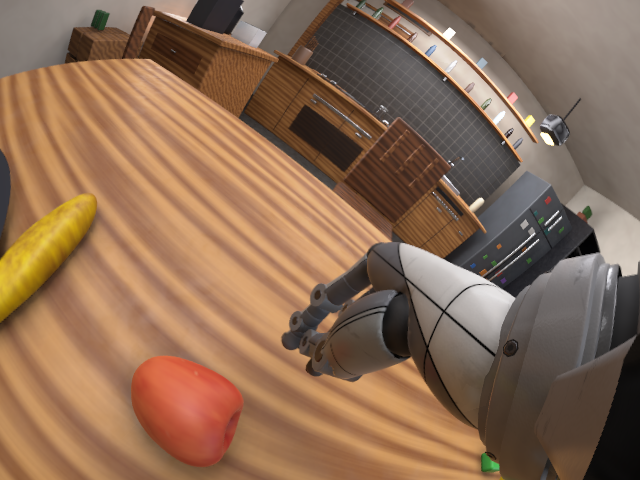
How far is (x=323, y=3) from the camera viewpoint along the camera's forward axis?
2.52 meters

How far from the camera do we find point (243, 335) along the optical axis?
0.27 meters

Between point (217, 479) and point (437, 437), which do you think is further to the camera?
point (437, 437)

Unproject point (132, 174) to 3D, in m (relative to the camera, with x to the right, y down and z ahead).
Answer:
(-0.295, -0.103, 0.297)

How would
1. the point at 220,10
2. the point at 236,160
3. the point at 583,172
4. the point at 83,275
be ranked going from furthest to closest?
the point at 583,172
the point at 220,10
the point at 236,160
the point at 83,275

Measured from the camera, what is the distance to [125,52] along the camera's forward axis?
739 millimetres

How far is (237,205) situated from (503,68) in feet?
13.94

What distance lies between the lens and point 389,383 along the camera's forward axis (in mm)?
345

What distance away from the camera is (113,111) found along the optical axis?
33.8 cm

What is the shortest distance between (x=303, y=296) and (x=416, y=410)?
0.29 meters

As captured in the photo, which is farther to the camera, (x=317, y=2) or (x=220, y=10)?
(x=317, y=2)

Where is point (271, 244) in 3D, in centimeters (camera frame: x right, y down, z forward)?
(-8.0, 0.7, 40.0)

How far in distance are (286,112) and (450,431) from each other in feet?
10.06

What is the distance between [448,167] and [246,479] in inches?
66.33

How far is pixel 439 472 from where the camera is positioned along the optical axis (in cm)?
25.2

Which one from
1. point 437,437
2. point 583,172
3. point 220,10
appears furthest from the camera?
point 583,172

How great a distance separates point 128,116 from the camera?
0.36 metres

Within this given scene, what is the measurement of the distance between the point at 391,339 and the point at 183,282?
0.26m

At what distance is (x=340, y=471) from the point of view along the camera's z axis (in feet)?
0.66

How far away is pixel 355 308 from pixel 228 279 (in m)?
0.25

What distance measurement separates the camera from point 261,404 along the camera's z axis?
221 mm

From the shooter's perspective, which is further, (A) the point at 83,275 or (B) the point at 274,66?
(B) the point at 274,66

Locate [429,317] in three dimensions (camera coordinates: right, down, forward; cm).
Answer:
(3.2, 2.3, 6.5)
